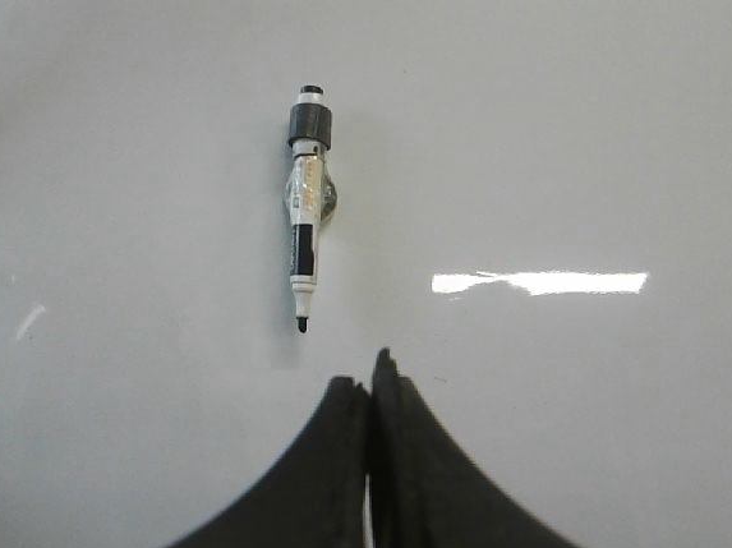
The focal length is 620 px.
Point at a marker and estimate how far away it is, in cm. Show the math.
Location: (307, 211)
Edges: (311, 86), (311, 296)
Apparent size = 296 - 86 = 210 px
Physical size ≈ 11.8 cm
Distance from the camera = focal length × physical size / apparent size = 620 × 11.8 / 210 = 34.8 cm
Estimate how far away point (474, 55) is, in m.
0.382
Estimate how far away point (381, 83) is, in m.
0.382
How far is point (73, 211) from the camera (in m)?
0.374
